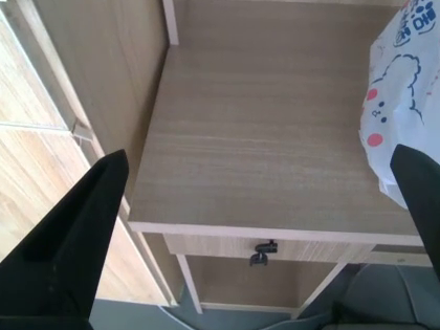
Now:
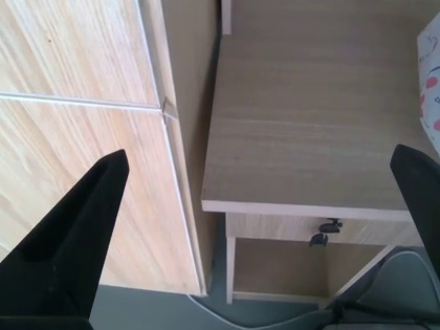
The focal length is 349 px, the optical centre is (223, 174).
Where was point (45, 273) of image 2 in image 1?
on the gripper
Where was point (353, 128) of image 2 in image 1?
[295, 143]
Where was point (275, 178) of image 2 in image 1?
[207, 198]
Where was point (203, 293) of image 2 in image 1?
[173, 304]
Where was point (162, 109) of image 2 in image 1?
[72, 131]
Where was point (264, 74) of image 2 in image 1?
[209, 87]
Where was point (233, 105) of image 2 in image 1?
[172, 119]
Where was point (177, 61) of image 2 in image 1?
[87, 80]
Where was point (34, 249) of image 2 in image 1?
on the gripper
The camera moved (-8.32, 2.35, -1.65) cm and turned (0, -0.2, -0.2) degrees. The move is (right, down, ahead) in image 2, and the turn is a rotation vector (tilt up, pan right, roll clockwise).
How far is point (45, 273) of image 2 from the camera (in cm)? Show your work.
Same point in image 1: it moves with the camera, so can't triangulate
Depth by eye ≈ 8.0 cm
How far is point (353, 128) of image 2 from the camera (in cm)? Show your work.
Same point in image 1: (295, 143)
Lens distortion: small
With the camera's turn undone = (295, 143) rotated by (0, 0.2, 0.2) degrees = (296, 143)
Parallax in x = 296 - 353 = -57 px
Pixels from centre = 296 - 223 = 73 px
Depth = (focal length · move right - pixels from centre · move ahead) / parallax = (349 · (-8.32) - 73 · (-1.65)) / (-57) = (-2903.68 - (-120.45)) / (-57) = -2783.23 / (-57) = 48.8 cm
